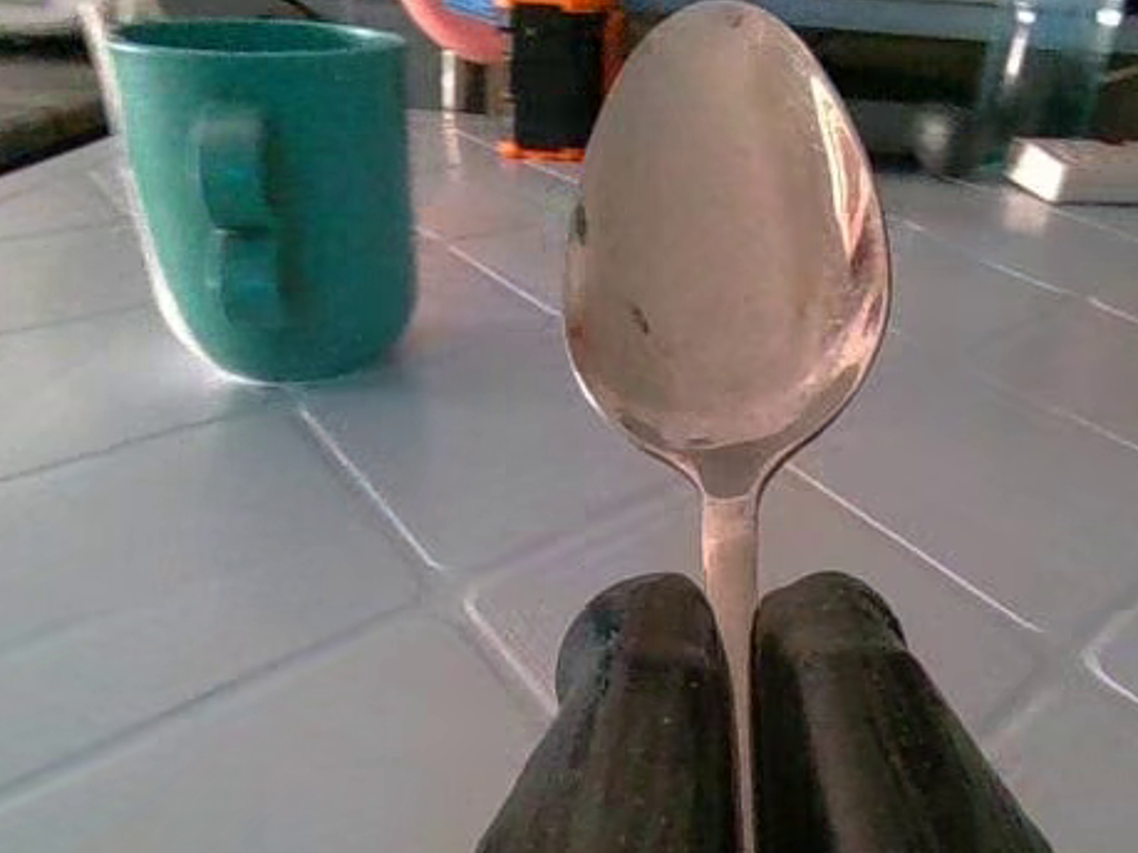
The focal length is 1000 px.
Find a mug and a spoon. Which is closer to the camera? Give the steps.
Mug: at (264, 125), depth ≈ 24.1 cm
Spoon: at (727, 259), depth ≈ 12.3 cm
Comparison: 12.3 < 24.1
Closer to the camera: spoon
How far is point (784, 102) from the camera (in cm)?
12.4
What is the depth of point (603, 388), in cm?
13.1
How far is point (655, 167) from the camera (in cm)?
12.6
